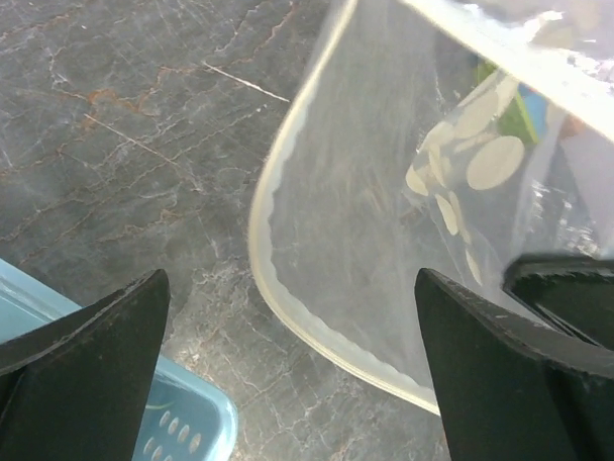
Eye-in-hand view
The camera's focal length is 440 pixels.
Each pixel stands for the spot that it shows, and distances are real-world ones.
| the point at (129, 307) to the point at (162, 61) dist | 22.4 cm |
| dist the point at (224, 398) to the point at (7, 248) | 14.3 cm |
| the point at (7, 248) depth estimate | 22.5 cm |
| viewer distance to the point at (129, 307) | 11.2 cm |
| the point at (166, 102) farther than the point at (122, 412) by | 17.4 cm |
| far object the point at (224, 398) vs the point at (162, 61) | the point at (162, 61) |
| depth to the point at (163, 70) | 28.5 cm |
